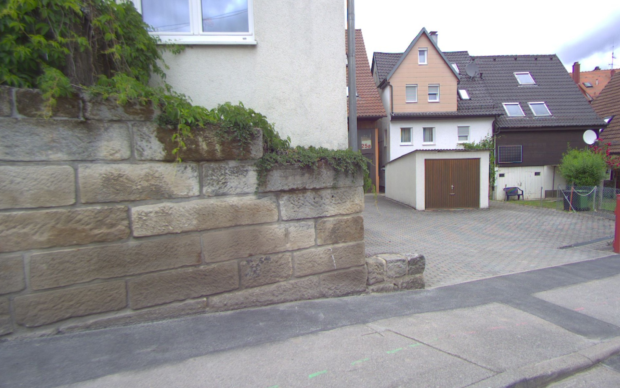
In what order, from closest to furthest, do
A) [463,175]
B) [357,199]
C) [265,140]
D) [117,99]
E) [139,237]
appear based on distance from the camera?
1. [117,99]
2. [139,237]
3. [265,140]
4. [357,199]
5. [463,175]

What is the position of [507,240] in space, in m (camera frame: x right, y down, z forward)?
(5.18, 1.18, 8.72)

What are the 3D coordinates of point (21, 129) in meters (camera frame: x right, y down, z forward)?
(-2.20, -0.47, 2.62)

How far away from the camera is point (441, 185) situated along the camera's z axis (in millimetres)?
14552

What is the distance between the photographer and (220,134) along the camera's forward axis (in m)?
3.28

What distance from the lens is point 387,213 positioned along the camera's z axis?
13486 mm

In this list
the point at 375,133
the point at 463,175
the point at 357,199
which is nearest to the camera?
the point at 357,199

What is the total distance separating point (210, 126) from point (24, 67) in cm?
153

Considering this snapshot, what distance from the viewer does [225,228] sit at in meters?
3.36

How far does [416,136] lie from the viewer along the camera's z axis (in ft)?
71.5

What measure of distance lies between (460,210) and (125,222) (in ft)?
43.4

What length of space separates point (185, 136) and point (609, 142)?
2856 centimetres

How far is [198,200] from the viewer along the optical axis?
10.7 ft

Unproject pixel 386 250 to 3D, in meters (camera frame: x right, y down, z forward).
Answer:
(1.70, 1.19, 7.44)

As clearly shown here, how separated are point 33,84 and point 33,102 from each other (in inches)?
5.5

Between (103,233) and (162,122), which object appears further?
(162,122)

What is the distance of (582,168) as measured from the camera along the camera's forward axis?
52.3 feet

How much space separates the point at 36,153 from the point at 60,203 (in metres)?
0.41

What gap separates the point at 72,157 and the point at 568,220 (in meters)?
13.6

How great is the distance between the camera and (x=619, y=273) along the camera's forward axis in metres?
5.77

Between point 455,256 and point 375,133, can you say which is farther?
point 375,133

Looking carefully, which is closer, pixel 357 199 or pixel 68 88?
pixel 68 88

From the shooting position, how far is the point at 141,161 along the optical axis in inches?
119
